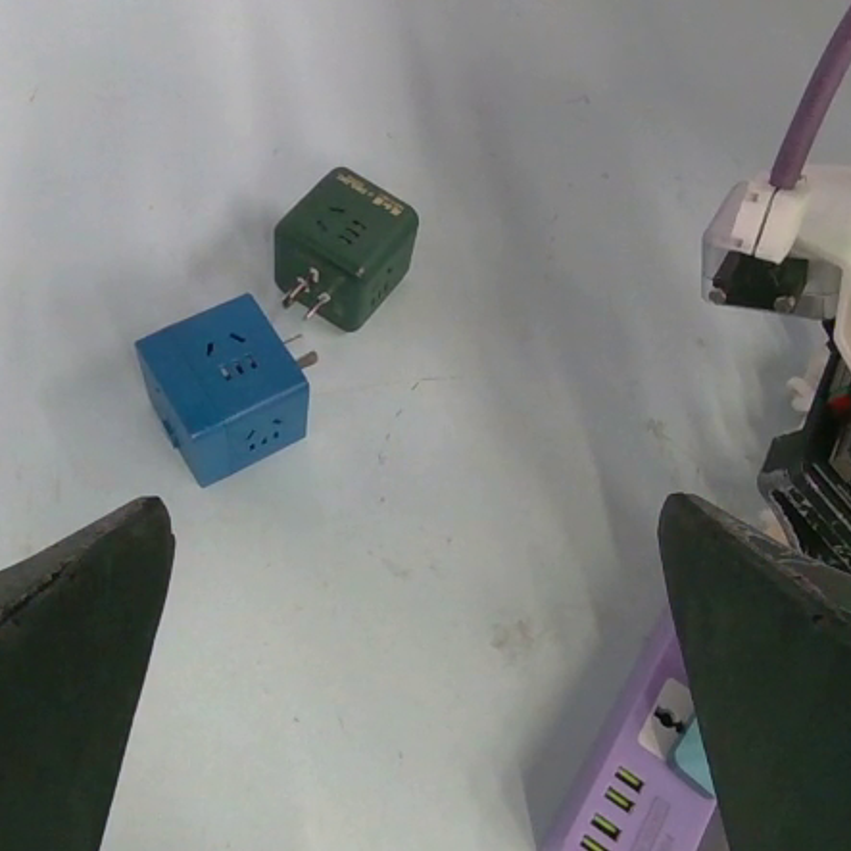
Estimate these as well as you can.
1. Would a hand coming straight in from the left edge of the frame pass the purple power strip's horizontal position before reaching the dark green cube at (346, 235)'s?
no
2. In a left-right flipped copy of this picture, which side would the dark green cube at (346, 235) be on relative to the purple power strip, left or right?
right
